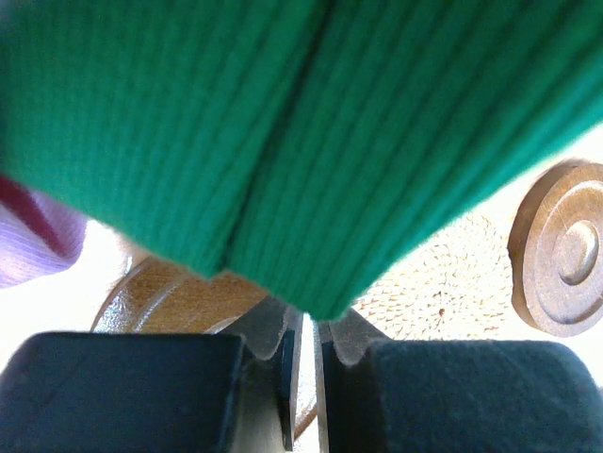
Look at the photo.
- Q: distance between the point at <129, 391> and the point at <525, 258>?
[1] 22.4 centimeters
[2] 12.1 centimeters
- 1
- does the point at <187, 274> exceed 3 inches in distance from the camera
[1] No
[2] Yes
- 2
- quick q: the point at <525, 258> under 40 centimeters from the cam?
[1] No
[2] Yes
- 2
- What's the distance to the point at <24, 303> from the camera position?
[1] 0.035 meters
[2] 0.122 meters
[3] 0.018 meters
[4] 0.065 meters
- 2
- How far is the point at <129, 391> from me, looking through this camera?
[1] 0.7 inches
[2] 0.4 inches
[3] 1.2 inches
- 3
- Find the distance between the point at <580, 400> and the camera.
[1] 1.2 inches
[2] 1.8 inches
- 1
